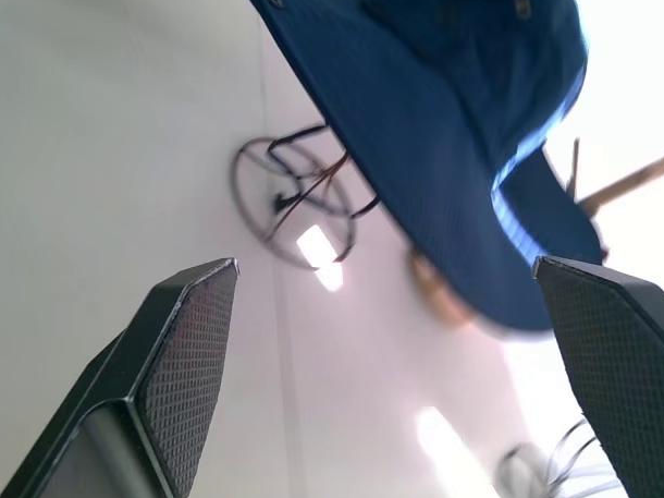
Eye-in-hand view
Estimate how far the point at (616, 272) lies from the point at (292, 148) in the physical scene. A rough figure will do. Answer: approx. 48 cm
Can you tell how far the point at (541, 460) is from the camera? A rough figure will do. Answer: approx. 61 cm
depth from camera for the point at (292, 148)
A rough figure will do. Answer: approx. 53 cm
